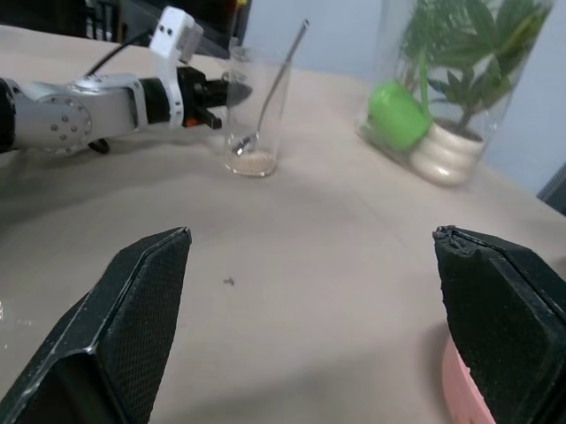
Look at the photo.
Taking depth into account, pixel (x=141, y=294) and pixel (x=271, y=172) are 34.9 cm apart.
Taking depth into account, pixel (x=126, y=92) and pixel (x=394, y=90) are 34.5 cm apart.
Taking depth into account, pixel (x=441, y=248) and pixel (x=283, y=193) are 29.4 cm apart.
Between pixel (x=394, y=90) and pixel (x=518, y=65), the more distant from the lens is pixel (x=394, y=90).
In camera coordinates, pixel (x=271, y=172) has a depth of 41.2 cm.
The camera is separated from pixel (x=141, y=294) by 6.8 cm.
